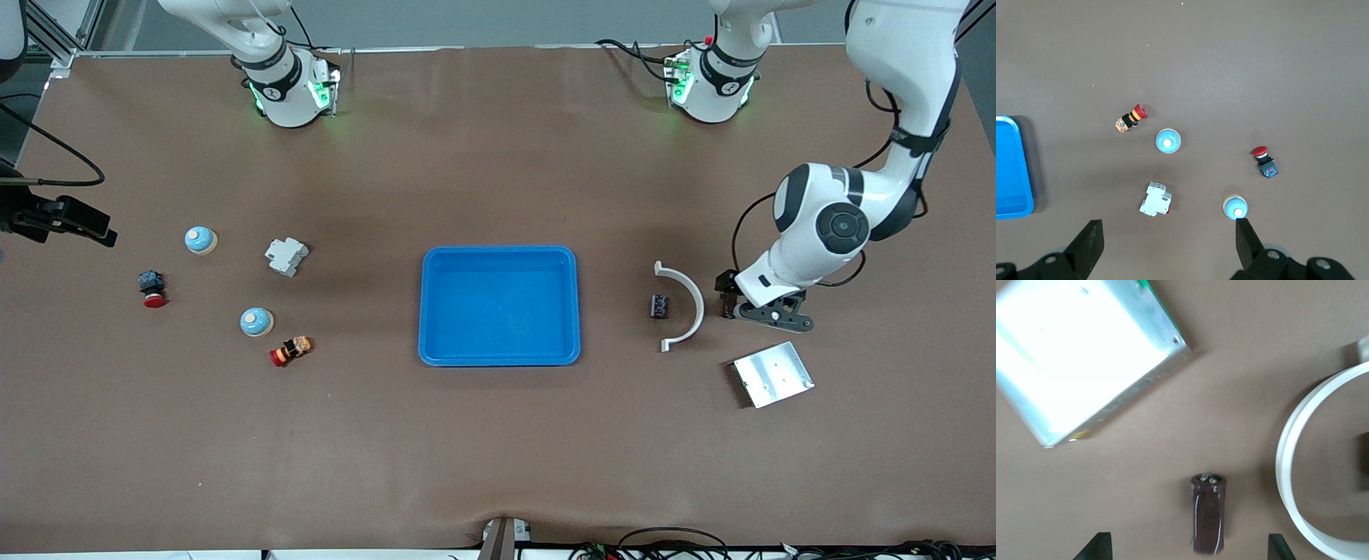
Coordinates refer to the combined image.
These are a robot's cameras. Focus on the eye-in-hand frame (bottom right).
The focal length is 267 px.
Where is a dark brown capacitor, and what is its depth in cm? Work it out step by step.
Location: (1209, 514)
Edges: (1208, 473), (1208, 555)
Apparent size = 555 − 473 = 82 px
Physical size ≈ 6.7 cm
Distance = focal length × physical size ÷ apparent size = 267 × 6.7 ÷ 82 = 21.8 cm
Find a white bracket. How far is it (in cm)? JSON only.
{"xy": [1284, 467], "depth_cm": 20.2}
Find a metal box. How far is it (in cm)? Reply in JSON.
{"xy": [1075, 356], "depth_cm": 18.4}
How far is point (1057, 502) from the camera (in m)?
0.250
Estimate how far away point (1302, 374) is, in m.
0.212
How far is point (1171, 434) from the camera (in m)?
0.230
